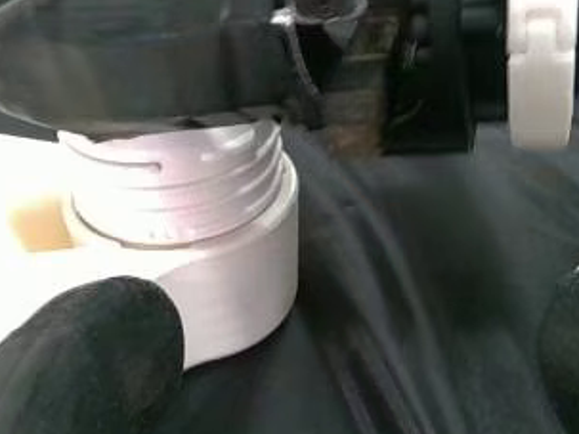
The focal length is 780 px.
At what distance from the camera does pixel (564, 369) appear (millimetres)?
93 mm
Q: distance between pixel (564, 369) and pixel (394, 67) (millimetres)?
50 mm
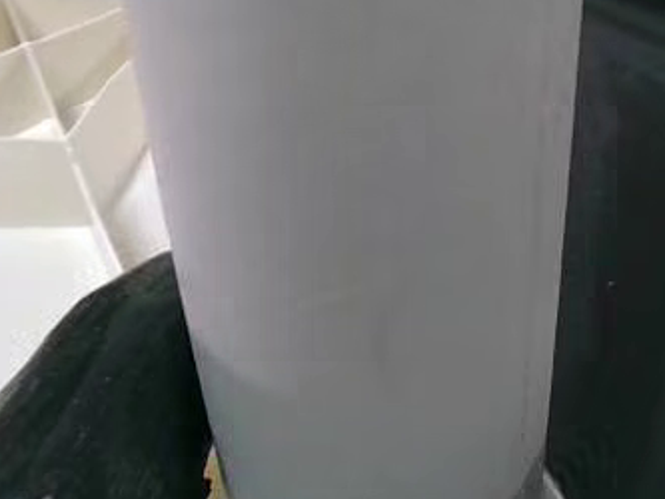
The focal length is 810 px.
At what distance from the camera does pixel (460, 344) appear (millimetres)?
65 mm
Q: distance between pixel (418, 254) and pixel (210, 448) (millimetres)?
35 mm
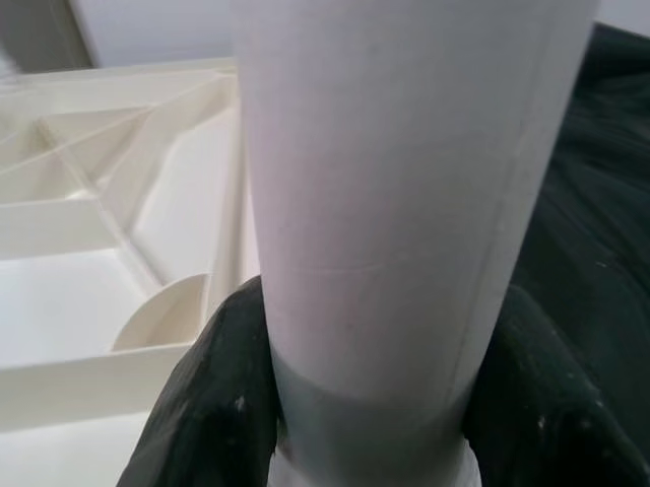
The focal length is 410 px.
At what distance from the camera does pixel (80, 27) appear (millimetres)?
523 mm
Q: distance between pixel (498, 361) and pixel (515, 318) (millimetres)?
7 mm
